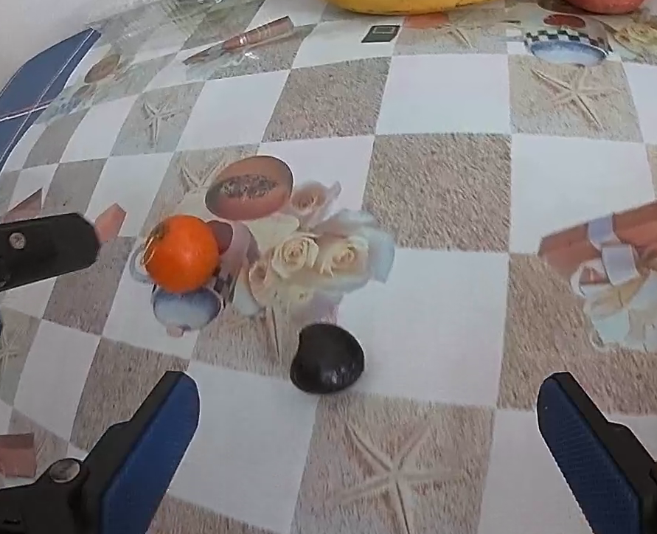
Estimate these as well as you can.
Operator: Which is closer: the dark round fruit seen at (327, 358), the surface at (431, 139)?
Robot: The dark round fruit seen at (327, 358)
Operator: hey which is further back, the surface at (37, 212) or the surface at (413, 521)
Robot: The surface at (37, 212)
Operator: distance from camera to the surface at (411, 271)?
Robot: 18.0 cm
Operator: Distance of the surface at (640, 272) from the lens?
Robot: 14.5 cm
